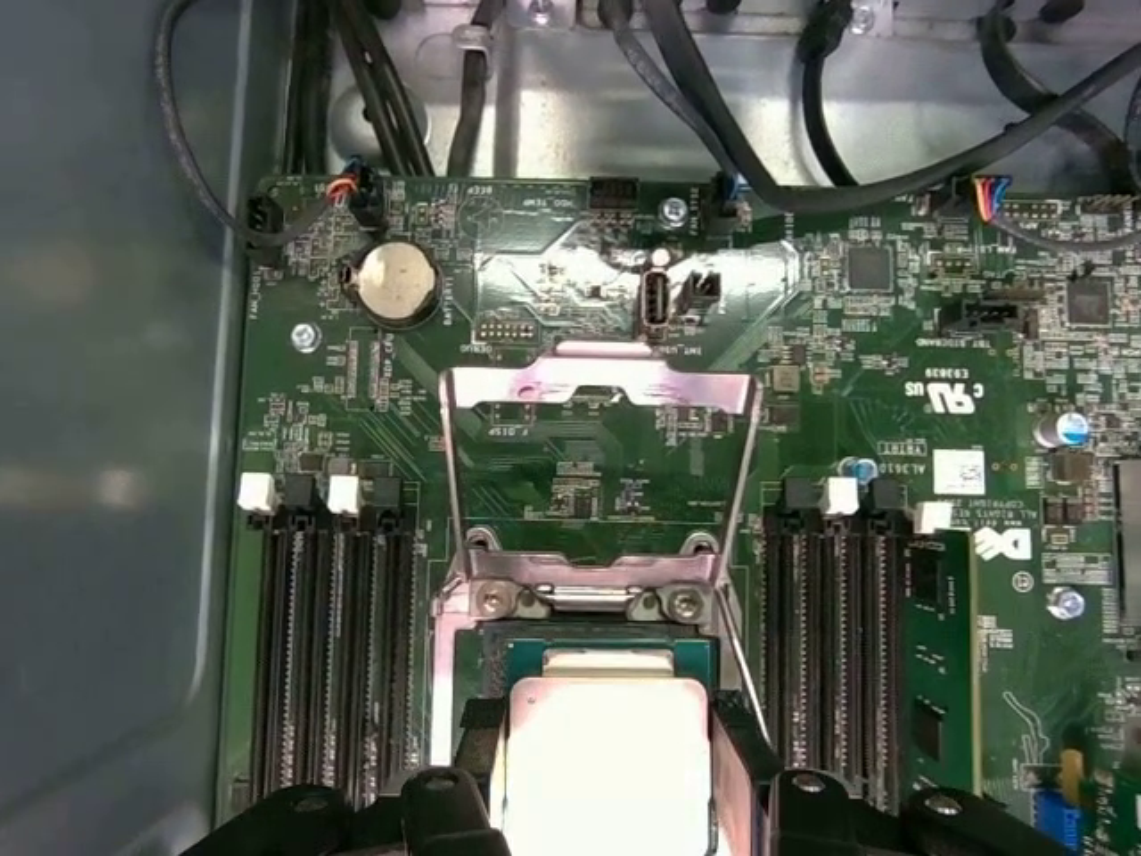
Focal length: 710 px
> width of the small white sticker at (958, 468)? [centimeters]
I'd estimate 1.3 centimeters.
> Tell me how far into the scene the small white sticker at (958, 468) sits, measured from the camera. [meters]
The camera is 0.180 meters from the small white sticker at (958, 468).
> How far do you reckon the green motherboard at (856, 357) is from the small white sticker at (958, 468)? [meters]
Roughly 0.038 meters in a straight line.
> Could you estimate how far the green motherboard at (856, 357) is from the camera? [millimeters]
The green motherboard at (856, 357) sits about 183 millimeters away.
